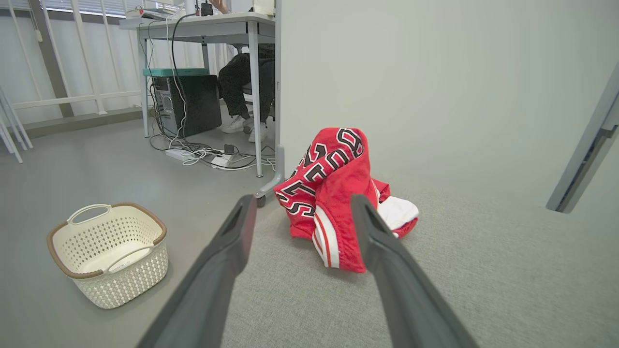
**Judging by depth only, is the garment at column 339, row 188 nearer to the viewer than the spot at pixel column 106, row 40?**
yep

